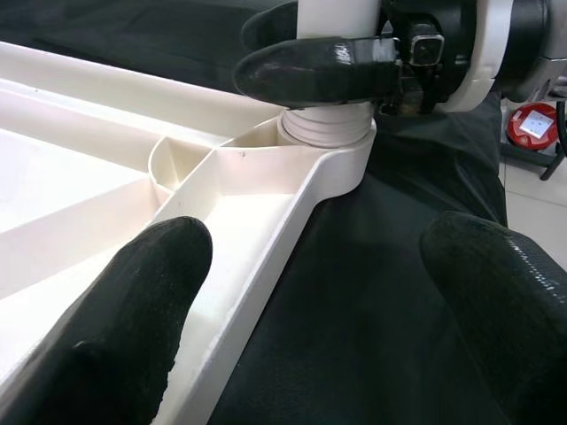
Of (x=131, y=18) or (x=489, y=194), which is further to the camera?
(x=131, y=18)

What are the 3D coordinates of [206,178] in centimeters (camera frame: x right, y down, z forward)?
(-3.6, -1.6, 16.3)

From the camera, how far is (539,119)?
1.061m

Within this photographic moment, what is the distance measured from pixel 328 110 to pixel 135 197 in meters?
0.093

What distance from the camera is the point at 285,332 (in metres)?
0.141

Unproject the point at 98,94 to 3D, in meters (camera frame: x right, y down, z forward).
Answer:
(-0.119, -0.076, 0.229)

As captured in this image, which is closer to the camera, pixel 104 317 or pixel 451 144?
pixel 104 317

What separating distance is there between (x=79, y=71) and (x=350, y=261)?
20.2 cm

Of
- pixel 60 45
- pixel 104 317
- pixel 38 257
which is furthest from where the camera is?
pixel 60 45

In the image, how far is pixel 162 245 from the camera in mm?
79

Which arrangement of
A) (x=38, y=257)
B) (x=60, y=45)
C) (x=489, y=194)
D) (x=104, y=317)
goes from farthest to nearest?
(x=60, y=45) > (x=489, y=194) > (x=38, y=257) > (x=104, y=317)

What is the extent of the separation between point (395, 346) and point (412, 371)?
10 mm

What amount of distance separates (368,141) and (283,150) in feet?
0.140

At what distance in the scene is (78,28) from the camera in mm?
310

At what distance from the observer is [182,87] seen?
0.208 m

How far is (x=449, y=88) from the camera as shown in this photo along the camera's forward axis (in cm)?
14.5

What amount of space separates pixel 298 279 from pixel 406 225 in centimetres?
6.6

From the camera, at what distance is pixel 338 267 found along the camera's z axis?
165 mm

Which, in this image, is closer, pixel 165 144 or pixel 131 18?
pixel 165 144

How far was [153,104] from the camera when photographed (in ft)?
0.725

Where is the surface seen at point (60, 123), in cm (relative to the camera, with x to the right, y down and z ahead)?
(-12.5, -5.0, 20.0)

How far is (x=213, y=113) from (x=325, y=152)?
0.083m

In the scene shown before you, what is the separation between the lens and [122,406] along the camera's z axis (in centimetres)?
6.0
